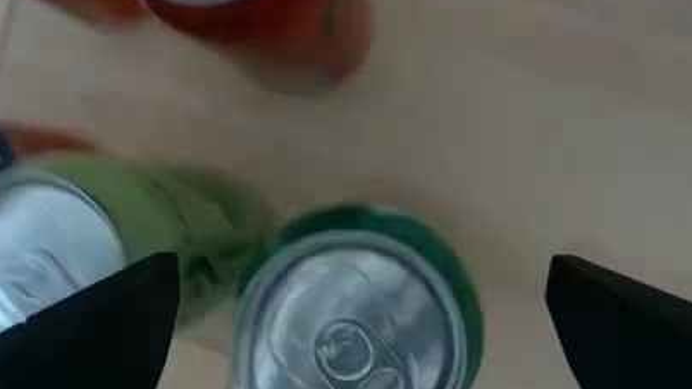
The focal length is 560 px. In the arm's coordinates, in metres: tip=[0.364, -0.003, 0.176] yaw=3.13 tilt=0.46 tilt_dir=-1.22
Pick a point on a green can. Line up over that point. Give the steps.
Green can: at (357, 345)
Where the gripper would land: (376, 277)
Gap right in the picture ≈ -0.004 m
Gap up in the picture ≈ -0.015 m
Picture right, in the arm's axes = (cos(yaw), sin(yaw)) = (cos(3.13), sin(3.13)) = (-1.000, 0.012)
Picture up, in the arm's axes = (-sin(yaw), cos(yaw)) = (-0.012, -1.000)
Move = gap right × picture right + gap up × picture up = -0.004 × (-1.000, 0.012) + (-0.015) × (-0.012, -1.000) = (0.004, 0.015) m
Goal = tip + move = (0.364, -0.003) + (0.004, 0.015) = (0.368, 0.012) m
Distance to move = √(0.004² + 0.015²) = 0.016 m
Already lined up (within 0.02 m)? 0.016 < 0.02, so yes
